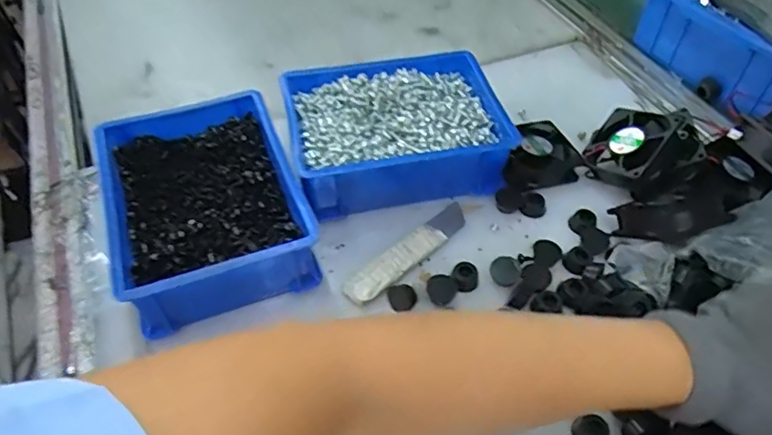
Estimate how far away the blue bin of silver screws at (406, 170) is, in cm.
53.3
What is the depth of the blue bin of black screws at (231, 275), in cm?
47.1
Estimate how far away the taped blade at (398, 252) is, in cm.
47.4
